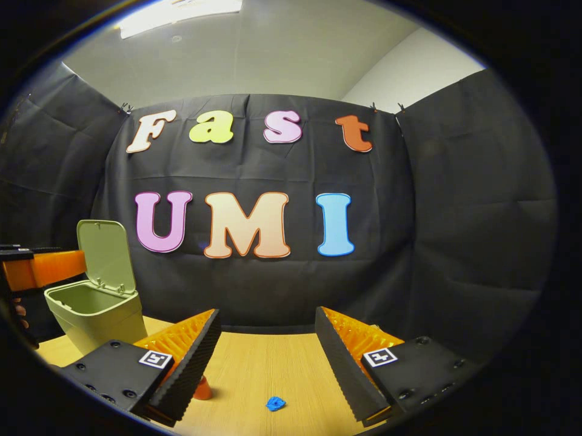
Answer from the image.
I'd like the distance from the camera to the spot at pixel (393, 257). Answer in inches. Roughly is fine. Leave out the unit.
34
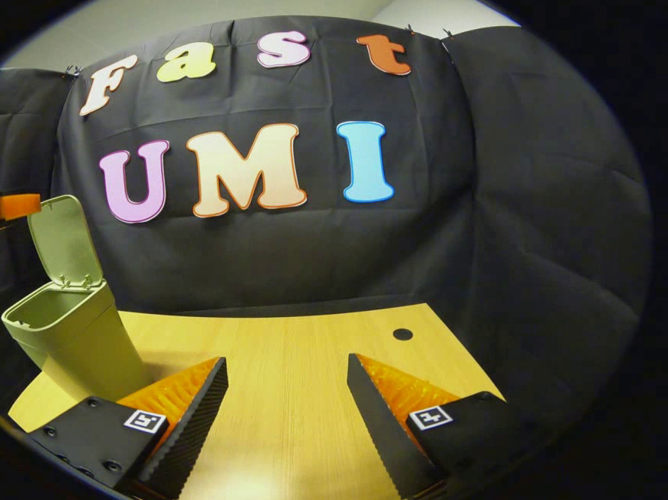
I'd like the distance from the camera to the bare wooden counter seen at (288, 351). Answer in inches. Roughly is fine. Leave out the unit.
23
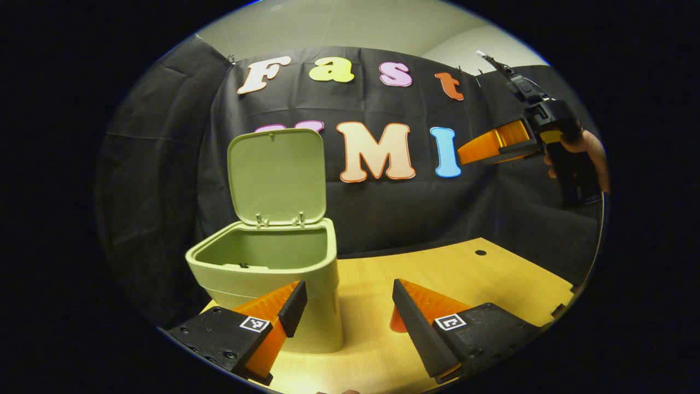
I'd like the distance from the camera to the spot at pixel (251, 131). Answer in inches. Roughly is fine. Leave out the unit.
24
